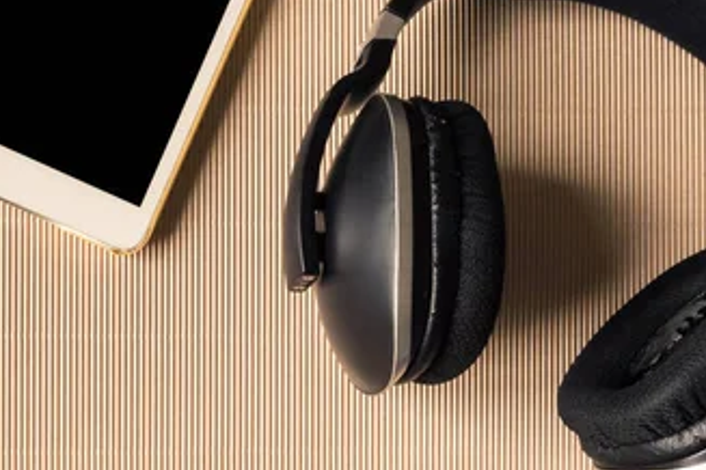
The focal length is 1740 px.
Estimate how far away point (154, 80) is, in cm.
66.0
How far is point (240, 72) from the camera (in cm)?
67.4
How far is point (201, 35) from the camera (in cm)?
66.2
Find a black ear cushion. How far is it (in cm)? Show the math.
Location: (471, 240)
Edges: (467, 369), (471, 106)
Size in the image = √((471 − 467)² + (369 − 106)²) = 263 px
Actual size ≈ 9.2 cm
Distance from the camera = focal length × actual size / size in the image = 1740 × 9.2 / 263 = 60.9 cm
